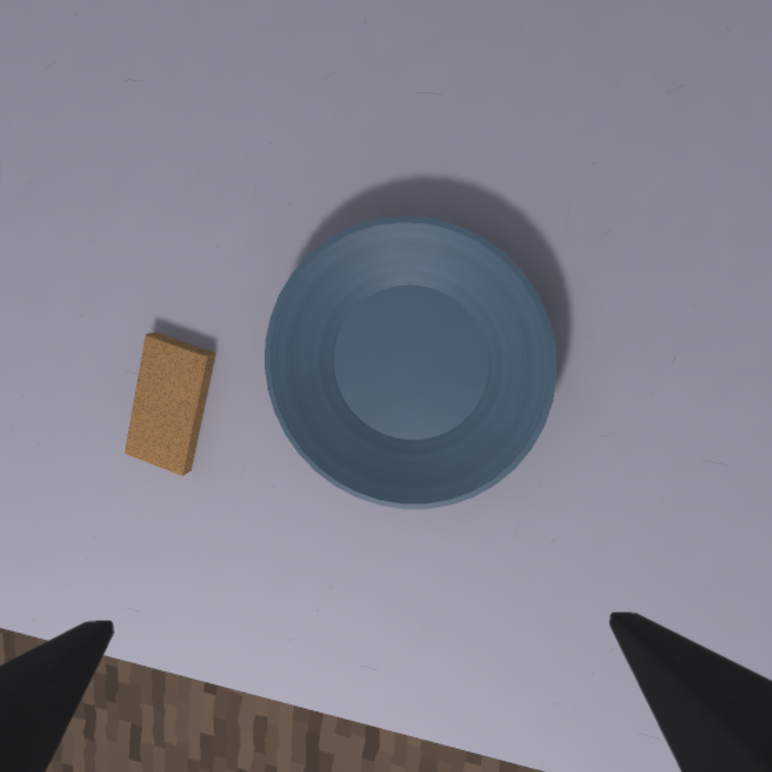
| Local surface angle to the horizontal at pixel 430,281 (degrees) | 26° |
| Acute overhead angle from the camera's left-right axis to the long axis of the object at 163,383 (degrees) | 74° |
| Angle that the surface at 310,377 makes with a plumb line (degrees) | 59° |
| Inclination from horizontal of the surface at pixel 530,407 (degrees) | 33° |
